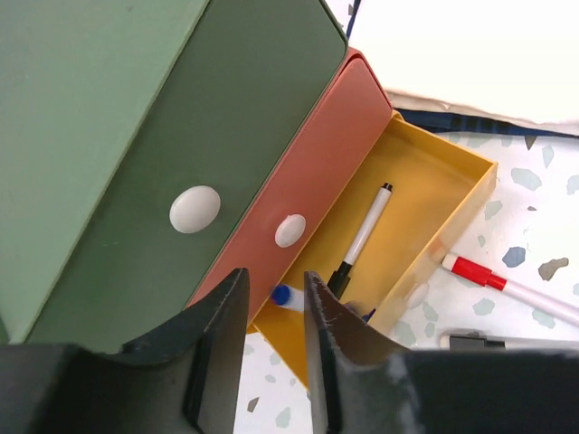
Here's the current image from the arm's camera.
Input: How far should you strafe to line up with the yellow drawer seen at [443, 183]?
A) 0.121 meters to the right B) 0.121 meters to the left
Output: A
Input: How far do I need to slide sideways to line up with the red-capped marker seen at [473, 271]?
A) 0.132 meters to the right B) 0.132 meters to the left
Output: A
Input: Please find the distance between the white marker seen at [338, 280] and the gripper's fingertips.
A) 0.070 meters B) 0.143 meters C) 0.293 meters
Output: B
